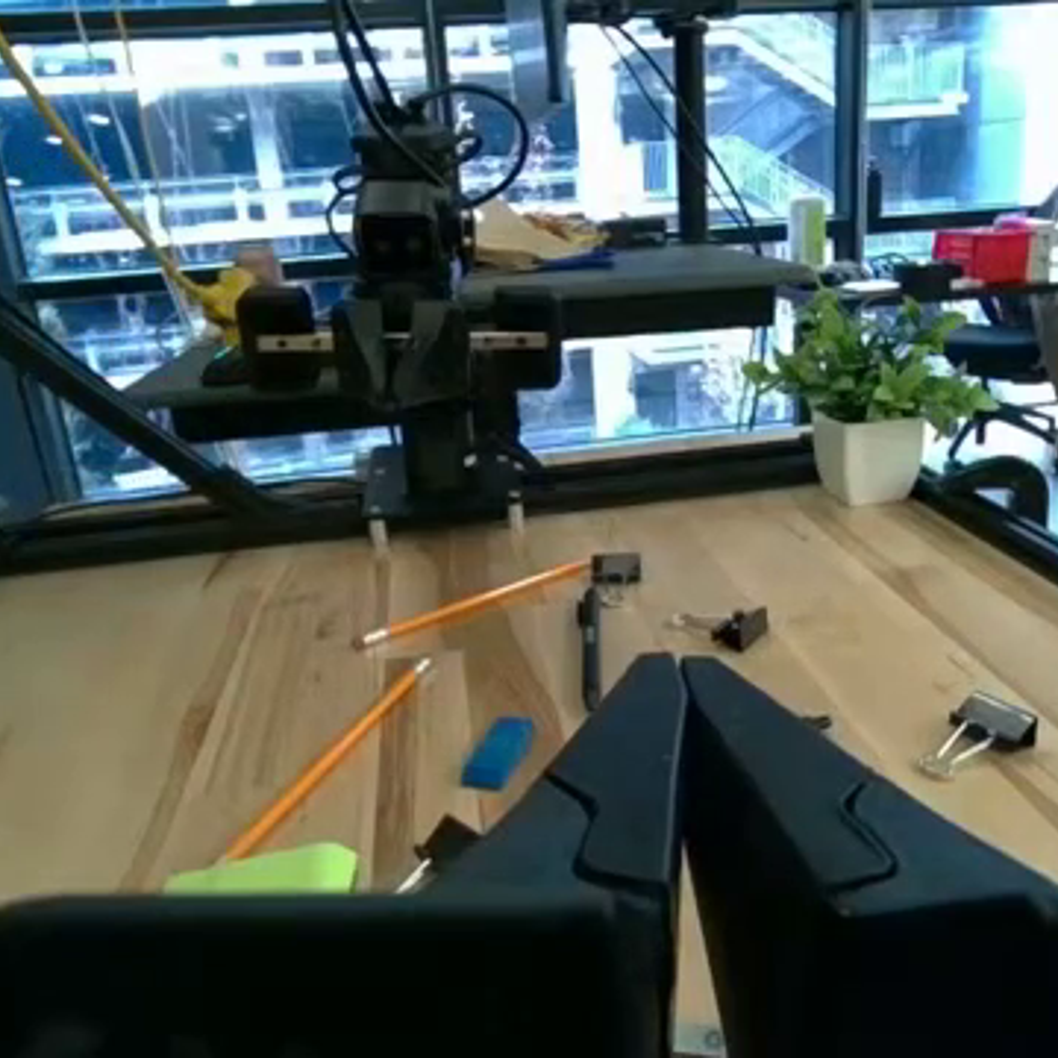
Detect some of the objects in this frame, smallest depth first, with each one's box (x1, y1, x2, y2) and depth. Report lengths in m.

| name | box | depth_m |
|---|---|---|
| black binder clip | [917, 694, 1037, 779] | 0.437 |
| blue eraser | [461, 717, 535, 791] | 0.451 |
| black binder clip | [670, 608, 770, 652] | 0.539 |
| black pen | [576, 585, 602, 714] | 0.582 |
| black binder clip | [591, 553, 644, 605] | 0.641 |
| potted green plant | [744, 291, 996, 505] | 0.692 |
| black desk | [126, 247, 814, 444] | 1.075 |
| red box | [932, 229, 1034, 285] | 2.578 |

